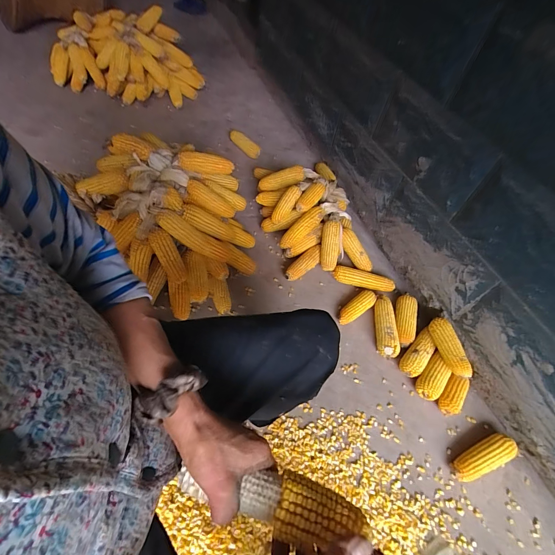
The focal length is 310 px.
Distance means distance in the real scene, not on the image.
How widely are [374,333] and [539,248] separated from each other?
46.2cm

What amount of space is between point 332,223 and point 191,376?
0.846m

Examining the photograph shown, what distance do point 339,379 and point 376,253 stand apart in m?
0.508

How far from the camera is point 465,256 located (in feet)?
2.622

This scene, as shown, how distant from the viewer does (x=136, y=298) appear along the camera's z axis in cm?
30.7

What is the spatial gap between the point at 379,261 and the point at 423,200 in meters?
0.303

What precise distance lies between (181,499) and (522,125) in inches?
41.42

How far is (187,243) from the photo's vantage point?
81.0 centimetres

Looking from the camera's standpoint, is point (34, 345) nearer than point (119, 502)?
Yes

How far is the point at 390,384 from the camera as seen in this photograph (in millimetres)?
875

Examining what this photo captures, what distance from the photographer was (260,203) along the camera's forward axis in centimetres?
116.5

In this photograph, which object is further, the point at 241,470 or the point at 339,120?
the point at 339,120

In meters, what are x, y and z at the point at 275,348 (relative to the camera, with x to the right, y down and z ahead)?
(-0.003, 0.093, 0.403)

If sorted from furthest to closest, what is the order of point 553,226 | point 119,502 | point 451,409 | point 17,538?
point 451,409 > point 553,226 > point 119,502 > point 17,538

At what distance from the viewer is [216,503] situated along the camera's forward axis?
26.5 cm

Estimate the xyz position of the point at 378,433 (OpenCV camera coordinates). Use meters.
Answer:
(0.264, 0.408, 0.803)

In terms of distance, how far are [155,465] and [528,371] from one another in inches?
31.94

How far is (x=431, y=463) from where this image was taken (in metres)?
0.776

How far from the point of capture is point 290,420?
0.799 meters

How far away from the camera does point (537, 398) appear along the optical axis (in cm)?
70.1

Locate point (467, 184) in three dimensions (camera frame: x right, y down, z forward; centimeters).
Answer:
(46.8, -23.0, 75.7)

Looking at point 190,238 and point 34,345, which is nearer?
point 34,345

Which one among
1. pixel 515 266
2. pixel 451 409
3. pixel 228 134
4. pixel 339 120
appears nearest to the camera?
pixel 515 266
